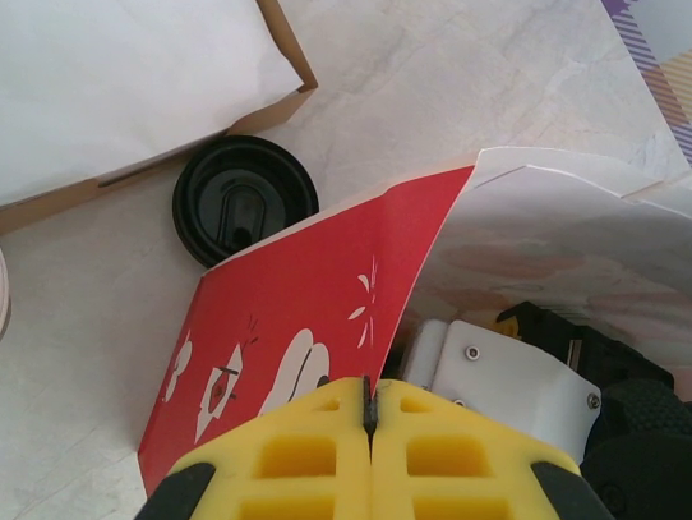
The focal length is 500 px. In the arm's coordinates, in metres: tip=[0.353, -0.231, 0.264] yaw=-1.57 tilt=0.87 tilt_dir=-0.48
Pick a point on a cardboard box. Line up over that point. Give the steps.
Cardboard box: pixel (8, 217)
Spot straight below the gripper: (258, 392)
Gap right in the image ≈ -0.093 m
Gap up in the image ≈ 0.080 m
Image right, in the arm's axes = (cos(yaw), sin(yaw)) = (cos(-1.57), sin(-1.57)) = (0.001, -1.000)
Image up, in the arm's axes = (-sin(yaw), cos(yaw)) = (1.000, 0.001)
Move = gap right * image right + gap up * image up = -0.093 * (0.001, -1.000) + 0.080 * (1.000, 0.001) = (0.080, 0.093) m
New position = tip + move = (0.353, -0.231) + (0.080, 0.093) = (0.433, -0.138) m
Distance to move = sqrt(0.080^2 + 0.093^2) = 0.123 m
Already lined up (within 0.02 m)? 0.123 >= 0.02, so no
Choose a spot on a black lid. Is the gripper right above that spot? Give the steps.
Black lid: pixel (243, 188)
Spot straight below the gripper: (258, 392)
Gap right in the image ≈ 0.027 m, ignoring height (the point only appears left of the landing spot because of the viewpoint)
Gap up in the image ≈ 0.119 m
Image right, in the arm's axes = (cos(yaw), sin(yaw)) = (cos(-1.57), sin(-1.57)) = (0.001, -1.000)
Image up, in the arm's axes = (-sin(yaw), cos(yaw)) = (1.000, 0.001)
Move = gap right * image right + gap up * image up = 0.027 * (0.001, -1.000) + 0.119 * (1.000, 0.001) = (0.119, -0.027) m
New position = tip + move = (0.353, -0.231) + (0.119, -0.027) = (0.472, -0.258) m
Distance to move = sqrt(0.119^2 + (-0.027)^2) = 0.122 m
Lined up (within 0.02 m)? 0.122 >= 0.02, so no
